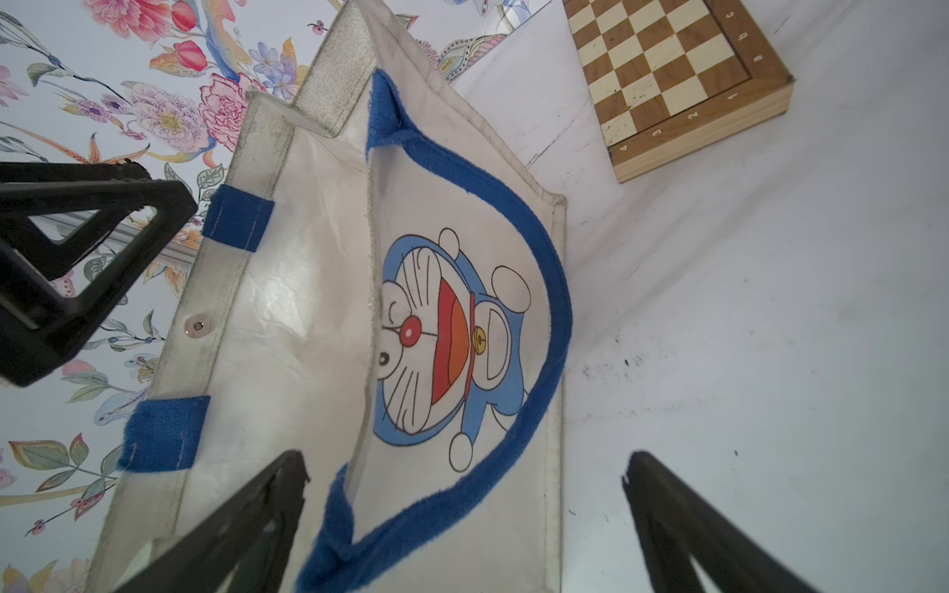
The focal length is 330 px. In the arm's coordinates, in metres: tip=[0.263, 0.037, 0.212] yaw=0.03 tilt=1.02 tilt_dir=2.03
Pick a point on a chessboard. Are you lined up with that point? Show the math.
Chessboard: pixel (662, 66)
Going straight down, the gripper lands at: (616, 456)
Offset right in the picture ≈ 0.093 m
Offset up in the picture ≈ 0.287 m
Picture right, in the arm's axes = (cos(yaw), sin(yaw)) = (cos(0.03), sin(0.03)) = (1.000, 0.030)
Picture up, in the arm's axes = (-sin(yaw), cos(yaw)) = (-0.030, 1.000)
Move = offset right · picture right + offset up · picture up = 0.093 · (1.000, 0.030) + 0.287 · (-0.030, 1.000) = (0.084, 0.290) m
Goal = tip + move = (0.263, 0.037) + (0.084, 0.290) = (0.347, 0.327) m
Distance to move = √(0.084² + 0.290²) = 0.302 m
Lined up (within 0.02 m)? 0.302 ≥ 0.02, so no
